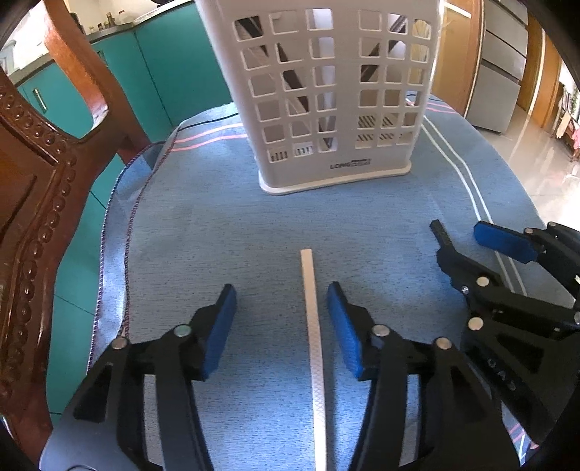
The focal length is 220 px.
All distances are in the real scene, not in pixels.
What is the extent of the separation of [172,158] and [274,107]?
14.3cm

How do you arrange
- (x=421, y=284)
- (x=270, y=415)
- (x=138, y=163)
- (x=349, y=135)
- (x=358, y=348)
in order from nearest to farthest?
(x=358, y=348), (x=270, y=415), (x=421, y=284), (x=349, y=135), (x=138, y=163)

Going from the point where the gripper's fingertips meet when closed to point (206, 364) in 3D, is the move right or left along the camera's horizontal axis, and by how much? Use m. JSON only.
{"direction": "left", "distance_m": 0.026}

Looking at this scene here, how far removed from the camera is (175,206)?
6.82 inches

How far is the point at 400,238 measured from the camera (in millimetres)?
137

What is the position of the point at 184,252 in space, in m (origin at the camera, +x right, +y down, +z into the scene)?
(-0.069, 0.014, 0.150)

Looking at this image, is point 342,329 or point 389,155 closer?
point 342,329

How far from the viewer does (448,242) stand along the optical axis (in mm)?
124

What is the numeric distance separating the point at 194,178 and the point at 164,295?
0.109 m

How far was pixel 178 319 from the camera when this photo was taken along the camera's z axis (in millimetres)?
124

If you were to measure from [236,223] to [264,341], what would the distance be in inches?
3.38

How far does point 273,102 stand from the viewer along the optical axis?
0.114 m

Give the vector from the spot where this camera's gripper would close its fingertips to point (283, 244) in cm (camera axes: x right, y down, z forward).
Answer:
(0.2, -2.7, 1.8)

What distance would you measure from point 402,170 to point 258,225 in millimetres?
131

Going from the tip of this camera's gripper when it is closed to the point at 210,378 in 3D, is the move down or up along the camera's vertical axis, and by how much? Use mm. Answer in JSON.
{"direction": "down", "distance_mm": 49}

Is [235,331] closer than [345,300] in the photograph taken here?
No

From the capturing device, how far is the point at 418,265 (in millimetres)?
123

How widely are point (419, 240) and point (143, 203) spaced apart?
223 millimetres

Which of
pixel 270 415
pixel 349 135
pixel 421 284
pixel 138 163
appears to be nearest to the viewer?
pixel 270 415

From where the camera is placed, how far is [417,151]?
0.177 metres

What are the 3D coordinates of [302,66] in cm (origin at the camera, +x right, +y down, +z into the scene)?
(1.2, -8.9, 9.4)

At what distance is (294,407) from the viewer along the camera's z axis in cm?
9.2

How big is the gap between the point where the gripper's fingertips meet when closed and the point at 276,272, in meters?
0.013

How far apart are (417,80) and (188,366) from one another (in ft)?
0.631

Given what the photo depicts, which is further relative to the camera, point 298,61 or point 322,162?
point 322,162

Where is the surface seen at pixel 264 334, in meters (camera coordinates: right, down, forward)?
(-0.009, 0.058, 0.117)

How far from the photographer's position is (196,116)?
24.0 centimetres
